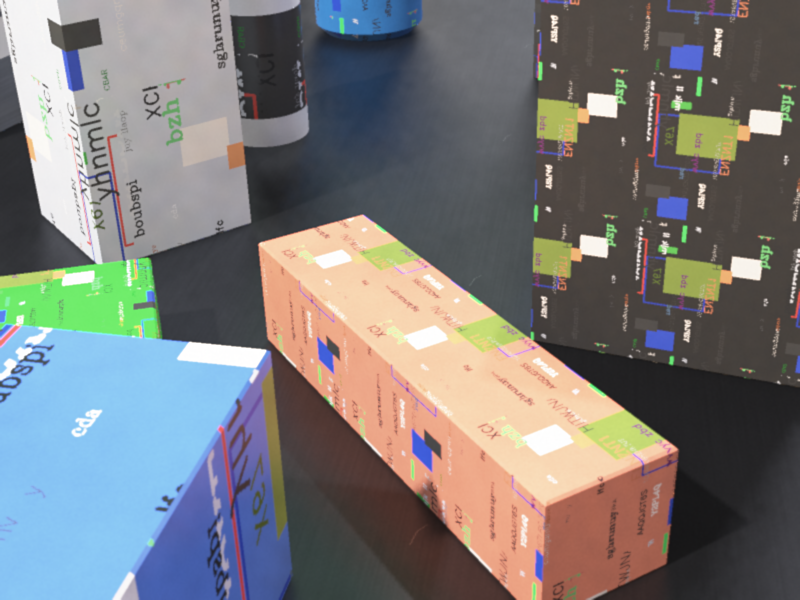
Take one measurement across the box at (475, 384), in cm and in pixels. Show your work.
True size ≈ 5.7 cm
Opposite edges: (404, 481), (517, 330)
Size in pixels = √((517 − 404)² + (481 − 330)²) = 189 px
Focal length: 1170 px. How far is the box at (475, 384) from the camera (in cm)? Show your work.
Depth = focal length × true size ÷ size in pixels = 1170 × 5.7 ÷ 189 = 35.3 cm
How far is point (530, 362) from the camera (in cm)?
34.3
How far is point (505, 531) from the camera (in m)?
0.310
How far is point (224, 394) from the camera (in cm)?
27.2
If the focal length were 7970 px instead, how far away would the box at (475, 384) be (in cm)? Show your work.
Depth = focal length × true size ÷ size in pixels = 7970 × 5.7 ÷ 189 = 240.4 cm
